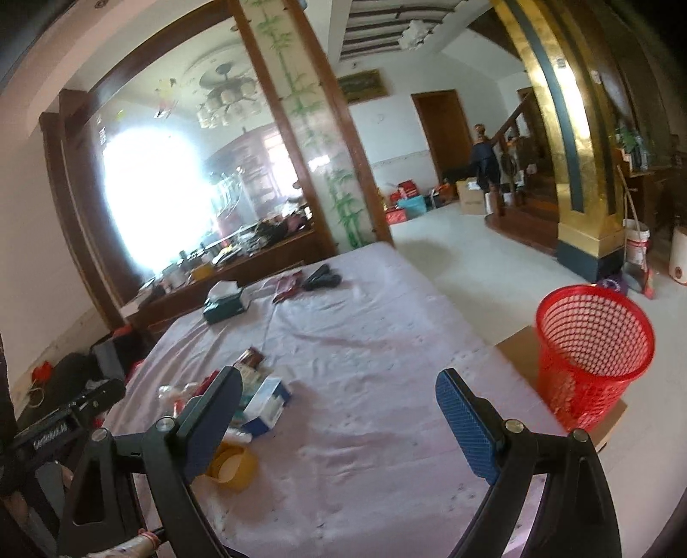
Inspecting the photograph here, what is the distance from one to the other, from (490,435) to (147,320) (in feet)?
5.099

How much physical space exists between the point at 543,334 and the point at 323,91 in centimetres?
121.9

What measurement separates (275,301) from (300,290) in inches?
3.11

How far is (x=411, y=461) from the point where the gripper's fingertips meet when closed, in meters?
0.178

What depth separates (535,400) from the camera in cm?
21.6

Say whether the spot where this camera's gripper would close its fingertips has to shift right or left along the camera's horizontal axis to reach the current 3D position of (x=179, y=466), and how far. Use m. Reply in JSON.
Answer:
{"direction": "left", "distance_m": 0.048}

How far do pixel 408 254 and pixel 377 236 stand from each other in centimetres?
170.5

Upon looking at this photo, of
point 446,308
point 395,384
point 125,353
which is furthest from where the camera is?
point 125,353

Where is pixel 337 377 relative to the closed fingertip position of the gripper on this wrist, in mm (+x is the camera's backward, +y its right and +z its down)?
(-261, -2, 86)

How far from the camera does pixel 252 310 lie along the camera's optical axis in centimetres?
75.3

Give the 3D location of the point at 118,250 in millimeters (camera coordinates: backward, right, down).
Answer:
(-1177, -1337, -280)

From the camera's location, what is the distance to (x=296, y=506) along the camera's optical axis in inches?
8.45

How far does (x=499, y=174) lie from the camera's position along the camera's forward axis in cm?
228.7

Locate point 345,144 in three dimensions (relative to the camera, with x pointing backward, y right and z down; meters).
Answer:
(-1.031, 0.031, -0.678)

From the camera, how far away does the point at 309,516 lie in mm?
200

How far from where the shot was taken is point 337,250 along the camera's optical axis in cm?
114.8

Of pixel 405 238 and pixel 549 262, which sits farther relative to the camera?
pixel 405 238

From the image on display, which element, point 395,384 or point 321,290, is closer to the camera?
point 395,384

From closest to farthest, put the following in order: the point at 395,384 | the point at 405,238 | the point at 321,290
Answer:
the point at 395,384 → the point at 321,290 → the point at 405,238

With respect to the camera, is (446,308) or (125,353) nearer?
(446,308)

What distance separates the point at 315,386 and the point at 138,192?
1975mm

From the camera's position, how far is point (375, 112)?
145.53 inches

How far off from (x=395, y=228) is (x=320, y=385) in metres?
3.636

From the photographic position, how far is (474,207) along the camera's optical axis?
10.124ft

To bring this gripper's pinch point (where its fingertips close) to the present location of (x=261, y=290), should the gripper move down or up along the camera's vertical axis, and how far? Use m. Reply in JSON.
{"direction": "up", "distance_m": 0.056}

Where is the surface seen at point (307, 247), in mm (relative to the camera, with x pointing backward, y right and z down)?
(-1086, -127, -204)

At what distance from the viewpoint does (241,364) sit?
456mm
